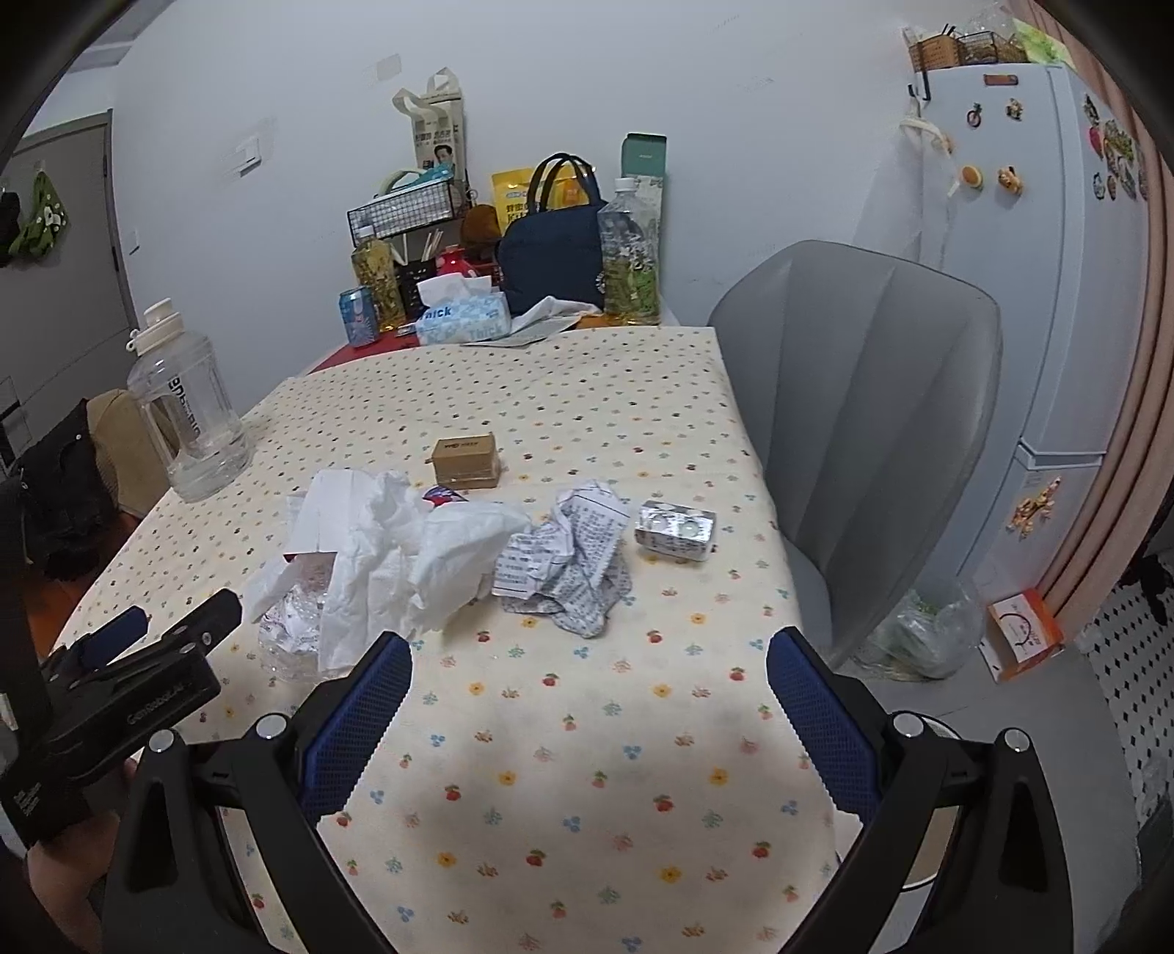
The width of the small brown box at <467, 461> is 5.0 centimeters.
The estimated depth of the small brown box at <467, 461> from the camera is 32.1 centimeters.
